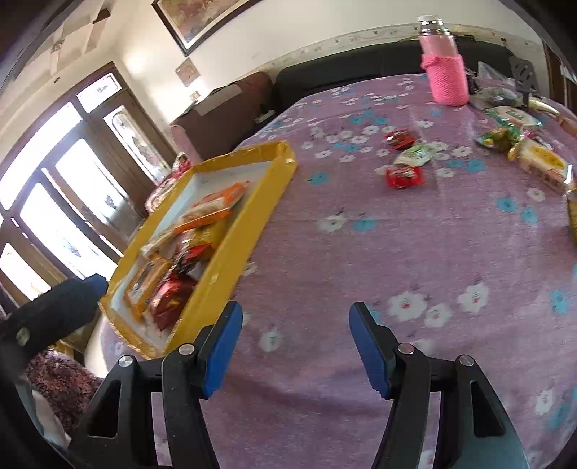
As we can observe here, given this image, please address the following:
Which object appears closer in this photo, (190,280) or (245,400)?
(245,400)

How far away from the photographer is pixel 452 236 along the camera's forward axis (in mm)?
147

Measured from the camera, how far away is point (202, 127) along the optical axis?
1150mm

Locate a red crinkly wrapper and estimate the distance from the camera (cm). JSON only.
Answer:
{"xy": [404, 177], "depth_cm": 19.2}

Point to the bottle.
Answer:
(445, 72)

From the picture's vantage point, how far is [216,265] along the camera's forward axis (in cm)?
18.3

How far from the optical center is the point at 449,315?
115 mm

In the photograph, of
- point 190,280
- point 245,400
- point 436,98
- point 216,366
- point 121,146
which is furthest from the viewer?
point 121,146

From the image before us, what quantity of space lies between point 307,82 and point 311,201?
1.515 meters

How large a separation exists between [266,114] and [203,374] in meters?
1.769

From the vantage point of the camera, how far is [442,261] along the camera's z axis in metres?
0.140

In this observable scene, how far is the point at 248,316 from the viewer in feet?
0.593

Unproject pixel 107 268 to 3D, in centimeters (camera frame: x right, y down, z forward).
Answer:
(-243.2, 27.2, 211.9)

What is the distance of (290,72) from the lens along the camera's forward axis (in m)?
1.274

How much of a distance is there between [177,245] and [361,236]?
0.806 feet

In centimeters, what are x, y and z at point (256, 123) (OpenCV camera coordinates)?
(-28.9, -94.2, 147.0)

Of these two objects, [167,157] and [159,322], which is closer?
[159,322]

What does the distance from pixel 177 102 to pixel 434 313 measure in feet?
10.339

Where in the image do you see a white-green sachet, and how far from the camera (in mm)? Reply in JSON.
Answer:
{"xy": [415, 153], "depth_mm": 202}

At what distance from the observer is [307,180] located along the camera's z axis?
278 millimetres
